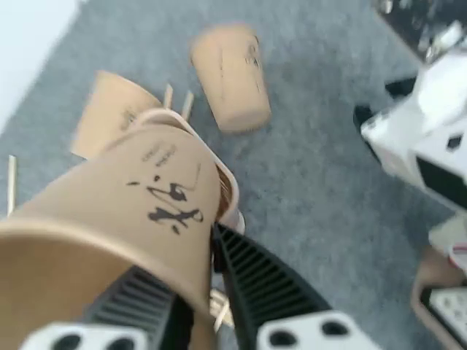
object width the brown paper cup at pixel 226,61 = 0.06 m.
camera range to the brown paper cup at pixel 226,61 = 0.31 m.
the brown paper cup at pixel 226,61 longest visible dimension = 0.10 m.
